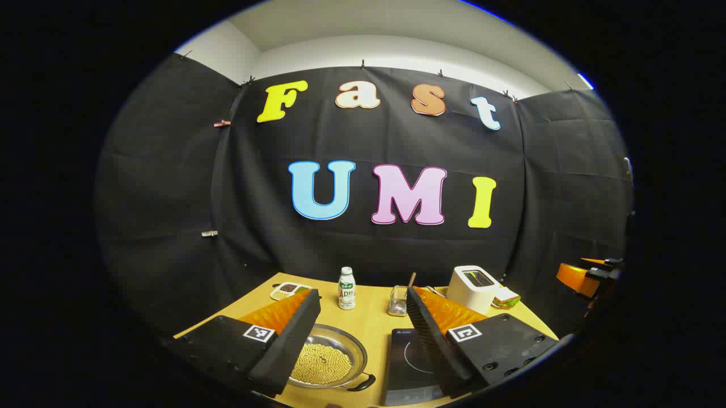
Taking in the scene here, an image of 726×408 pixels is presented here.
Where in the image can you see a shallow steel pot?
(326, 360)

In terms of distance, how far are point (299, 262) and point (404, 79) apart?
1284mm

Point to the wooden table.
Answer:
[371, 323]

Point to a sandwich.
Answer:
[506,296]

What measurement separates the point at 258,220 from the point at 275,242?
160 mm

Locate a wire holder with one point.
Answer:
(399, 300)

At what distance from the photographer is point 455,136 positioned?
77.1 centimetres

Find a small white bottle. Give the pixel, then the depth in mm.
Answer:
[346, 288], 570 mm

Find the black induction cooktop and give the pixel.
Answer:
[409,362]

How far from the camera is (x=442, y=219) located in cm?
80.7

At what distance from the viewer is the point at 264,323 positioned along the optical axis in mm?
79

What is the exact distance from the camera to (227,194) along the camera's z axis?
823mm

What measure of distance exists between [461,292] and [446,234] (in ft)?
1.23

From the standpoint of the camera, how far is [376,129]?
31.48 inches

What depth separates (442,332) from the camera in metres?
0.07

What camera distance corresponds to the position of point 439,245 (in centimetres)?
81.3

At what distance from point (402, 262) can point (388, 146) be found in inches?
25.04

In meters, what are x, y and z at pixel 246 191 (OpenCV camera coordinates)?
(-0.622, -0.097, 0.827)

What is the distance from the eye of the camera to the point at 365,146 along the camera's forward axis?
2.667 ft

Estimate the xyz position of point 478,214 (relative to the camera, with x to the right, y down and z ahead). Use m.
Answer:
(0.590, 0.039, 0.785)
